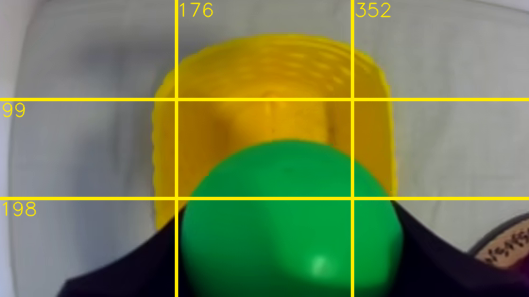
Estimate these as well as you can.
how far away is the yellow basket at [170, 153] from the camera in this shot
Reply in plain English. About 292 millimeters.
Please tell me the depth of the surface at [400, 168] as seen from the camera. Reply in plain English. Estimated at 387 millimeters.
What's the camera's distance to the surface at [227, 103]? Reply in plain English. 377 millimeters, roughly.
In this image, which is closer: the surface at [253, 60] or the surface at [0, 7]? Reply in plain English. The surface at [253, 60] is closer to the camera.
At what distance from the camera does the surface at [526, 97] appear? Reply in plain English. Close to 381 millimeters.
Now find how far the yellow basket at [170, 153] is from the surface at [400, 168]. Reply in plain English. About 247 millimeters apart.
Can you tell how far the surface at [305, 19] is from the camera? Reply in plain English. I'd estimate 405 millimeters.
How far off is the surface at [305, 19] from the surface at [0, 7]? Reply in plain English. Looks like 401 millimeters.
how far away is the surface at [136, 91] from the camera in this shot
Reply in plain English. 399 millimeters.
